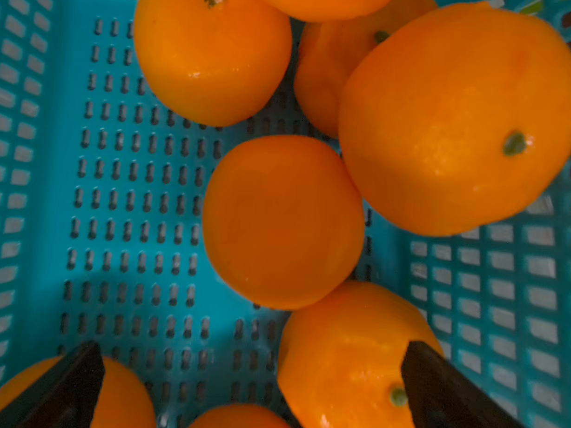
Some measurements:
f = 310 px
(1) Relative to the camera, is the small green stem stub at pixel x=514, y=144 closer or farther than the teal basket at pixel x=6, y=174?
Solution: closer
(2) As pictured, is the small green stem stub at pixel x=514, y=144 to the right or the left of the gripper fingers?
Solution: right
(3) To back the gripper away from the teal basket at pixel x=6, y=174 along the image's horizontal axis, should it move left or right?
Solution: right
